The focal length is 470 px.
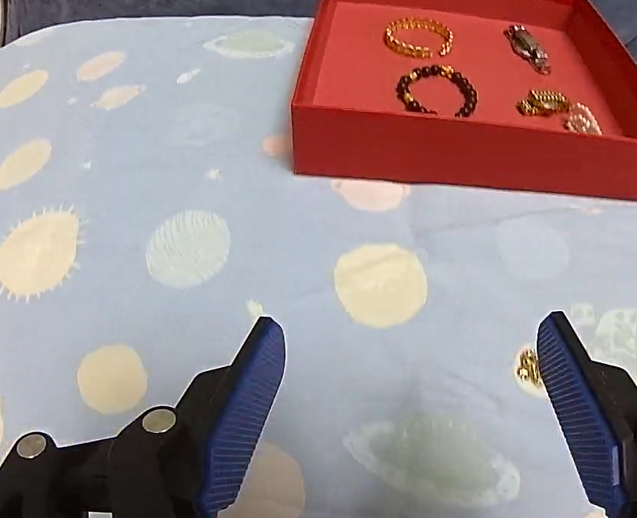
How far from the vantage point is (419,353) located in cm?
20.8

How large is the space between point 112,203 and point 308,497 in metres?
0.192

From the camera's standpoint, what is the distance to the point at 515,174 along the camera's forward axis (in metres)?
0.250

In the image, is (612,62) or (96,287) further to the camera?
(612,62)

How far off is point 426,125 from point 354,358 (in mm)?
121

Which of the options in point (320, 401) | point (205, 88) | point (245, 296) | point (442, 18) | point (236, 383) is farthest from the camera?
point (442, 18)

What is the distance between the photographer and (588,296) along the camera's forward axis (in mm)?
220

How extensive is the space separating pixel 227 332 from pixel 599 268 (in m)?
0.199

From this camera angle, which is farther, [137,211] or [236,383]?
[137,211]

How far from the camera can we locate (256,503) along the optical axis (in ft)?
0.567

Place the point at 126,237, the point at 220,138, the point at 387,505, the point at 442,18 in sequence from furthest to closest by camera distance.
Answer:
the point at 442,18 > the point at 220,138 > the point at 126,237 > the point at 387,505

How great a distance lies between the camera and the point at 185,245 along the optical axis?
9.68 inches

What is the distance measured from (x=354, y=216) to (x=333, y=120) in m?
0.053

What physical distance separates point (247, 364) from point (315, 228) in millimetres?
155

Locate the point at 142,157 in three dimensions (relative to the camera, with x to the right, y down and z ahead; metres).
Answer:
(-0.115, -0.061, 0.284)

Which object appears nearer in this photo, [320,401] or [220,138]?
[320,401]

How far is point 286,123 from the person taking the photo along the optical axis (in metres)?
0.299

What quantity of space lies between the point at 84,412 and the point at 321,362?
0.115 meters

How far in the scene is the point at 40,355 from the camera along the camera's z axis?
208mm

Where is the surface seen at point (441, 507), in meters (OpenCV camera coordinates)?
(0.044, 0.101, 0.168)

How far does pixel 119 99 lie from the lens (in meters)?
0.320

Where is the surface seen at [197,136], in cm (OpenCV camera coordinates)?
(-8.0, -7.6, 29.3)

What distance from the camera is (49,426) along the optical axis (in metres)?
0.188
